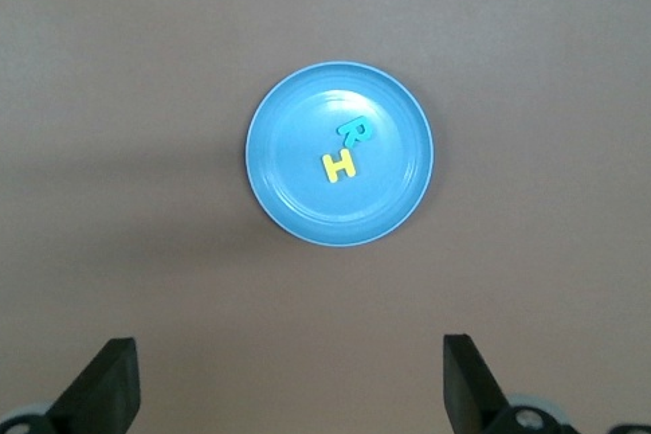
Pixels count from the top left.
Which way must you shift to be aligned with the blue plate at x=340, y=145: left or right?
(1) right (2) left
(1)
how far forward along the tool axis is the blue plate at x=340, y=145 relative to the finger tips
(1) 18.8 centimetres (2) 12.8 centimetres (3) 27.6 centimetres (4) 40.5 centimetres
(4)
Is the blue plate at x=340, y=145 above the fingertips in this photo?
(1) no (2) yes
(2)
